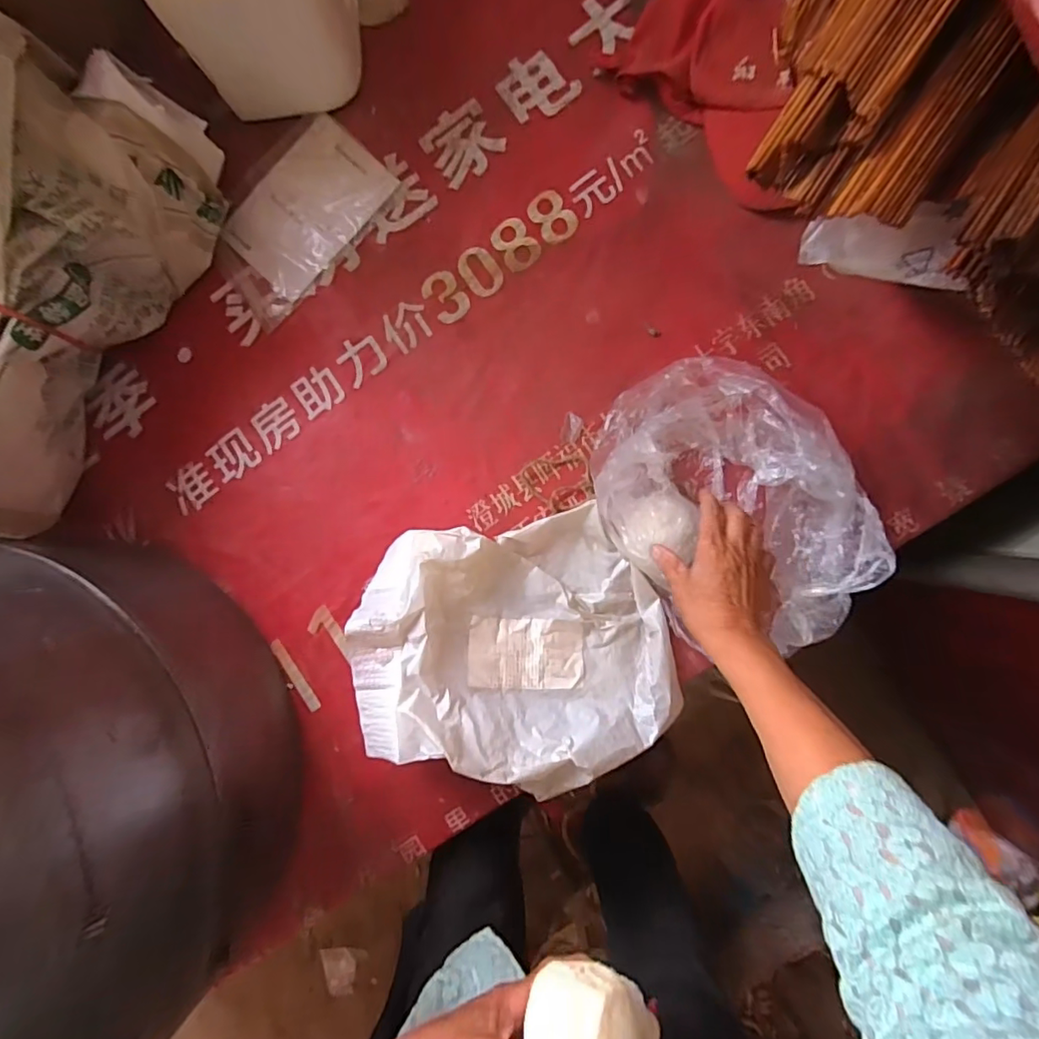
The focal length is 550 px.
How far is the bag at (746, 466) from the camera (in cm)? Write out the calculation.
Opposite edges: (623, 392), (848, 616)
True size ≈ 31.9 cm
Size in the image = √((848 − 623)² + (616 − 392)²) = 317 px
Depth = focal length × true size / size in the image = 550 × 31.9 / 317 = 55.3 cm
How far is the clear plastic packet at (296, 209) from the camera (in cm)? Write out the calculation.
Opposite edges: (361, 144), (236, 290)
True size ≈ 22.9 cm
Size in the image = √((361 − 236)² + (290 − 144)²) = 192 px
Depth = focal length × true size / size in the image = 550 × 22.9 / 192 = 65.6 cm
